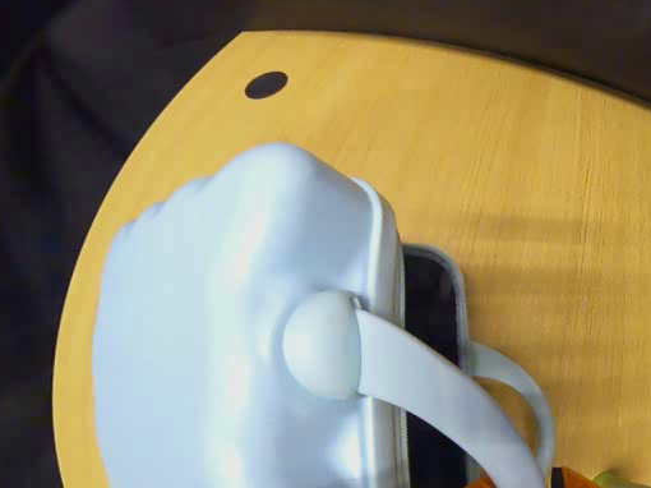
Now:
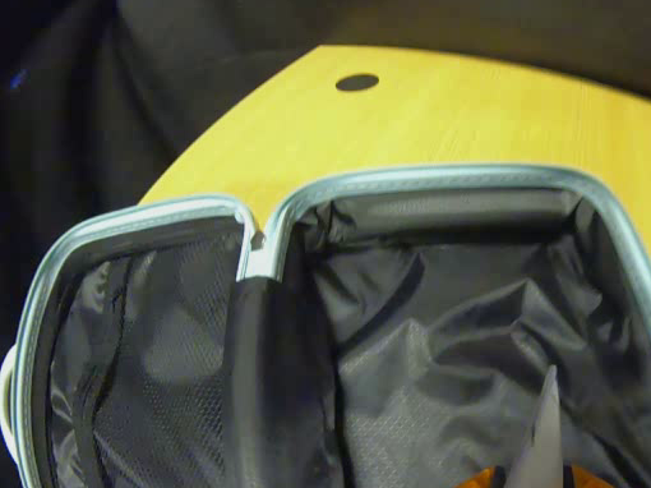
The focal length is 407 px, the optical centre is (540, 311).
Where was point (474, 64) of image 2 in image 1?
[393, 43]
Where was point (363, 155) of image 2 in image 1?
hidden
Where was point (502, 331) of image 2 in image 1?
hidden
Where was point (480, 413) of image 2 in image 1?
hidden
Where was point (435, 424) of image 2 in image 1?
hidden
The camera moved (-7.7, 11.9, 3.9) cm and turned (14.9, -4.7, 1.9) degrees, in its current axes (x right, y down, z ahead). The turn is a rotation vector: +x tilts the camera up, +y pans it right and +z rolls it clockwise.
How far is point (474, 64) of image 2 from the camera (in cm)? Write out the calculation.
In image 1: (393, 43)
Lens distortion: too large to triangulate
Estimated depth ≈ 48.6 cm
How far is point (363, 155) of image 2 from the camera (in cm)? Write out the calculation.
In image 1: hidden, so can't triangulate
Estimated depth ≈ 34.5 cm
